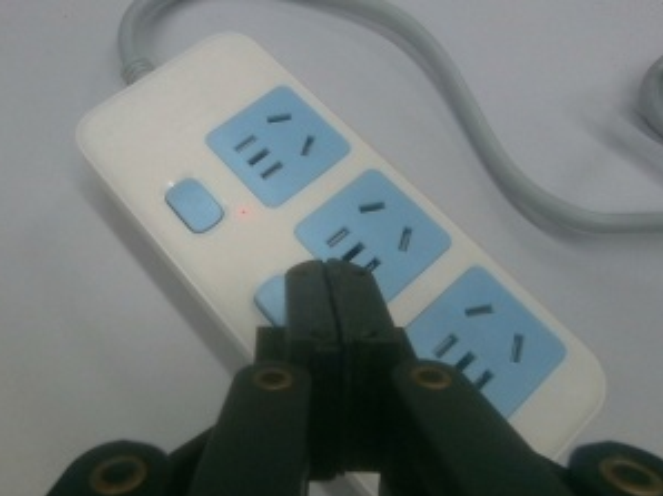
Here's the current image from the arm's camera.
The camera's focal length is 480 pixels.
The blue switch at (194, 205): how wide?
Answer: 0.4 inches
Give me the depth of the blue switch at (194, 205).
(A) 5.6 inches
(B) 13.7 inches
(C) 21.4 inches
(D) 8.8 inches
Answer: (A) 5.6 inches
